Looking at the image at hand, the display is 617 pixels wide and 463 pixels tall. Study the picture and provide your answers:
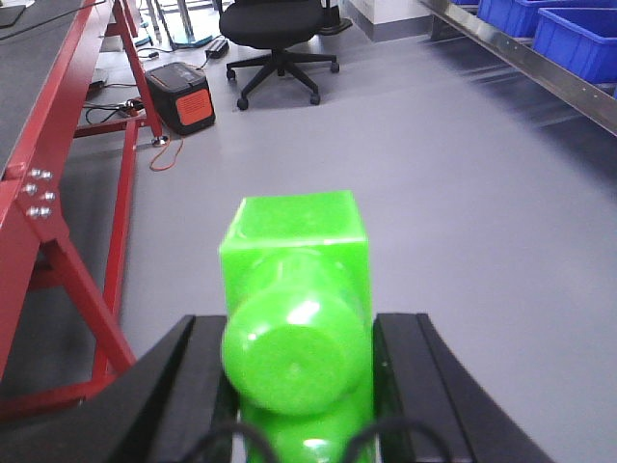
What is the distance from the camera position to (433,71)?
258.0 centimetres

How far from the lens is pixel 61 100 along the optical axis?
1.031 metres

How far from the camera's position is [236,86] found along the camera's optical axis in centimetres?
267.8

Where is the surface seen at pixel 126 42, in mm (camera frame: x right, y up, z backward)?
(-697, 700, -1993)

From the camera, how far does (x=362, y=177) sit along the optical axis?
1.954 metres

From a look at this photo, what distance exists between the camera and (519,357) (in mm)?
1311

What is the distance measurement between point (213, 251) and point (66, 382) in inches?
23.40

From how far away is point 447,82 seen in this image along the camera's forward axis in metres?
2.481

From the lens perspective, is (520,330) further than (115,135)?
No

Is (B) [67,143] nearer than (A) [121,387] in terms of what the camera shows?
No

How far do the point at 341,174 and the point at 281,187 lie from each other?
260mm

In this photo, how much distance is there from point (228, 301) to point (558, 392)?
4.564ft

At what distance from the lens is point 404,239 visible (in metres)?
1.671

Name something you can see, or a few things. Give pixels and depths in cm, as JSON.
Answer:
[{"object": "green block", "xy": [294, 270], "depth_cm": 9.6}]

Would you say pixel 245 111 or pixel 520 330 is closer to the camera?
pixel 520 330

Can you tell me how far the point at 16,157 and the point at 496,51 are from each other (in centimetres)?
191.8

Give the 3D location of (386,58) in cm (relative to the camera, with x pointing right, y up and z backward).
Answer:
(52.0, 88.5, -276.1)

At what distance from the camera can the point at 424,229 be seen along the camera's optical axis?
1704 mm
